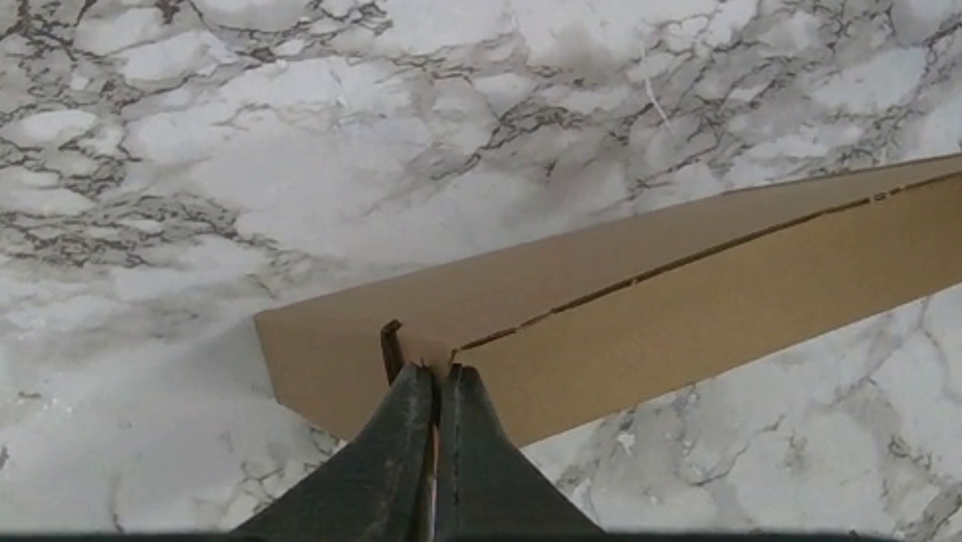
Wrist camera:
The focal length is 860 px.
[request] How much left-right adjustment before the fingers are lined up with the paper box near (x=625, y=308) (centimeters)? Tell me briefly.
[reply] Estimate: 3.6 cm right.
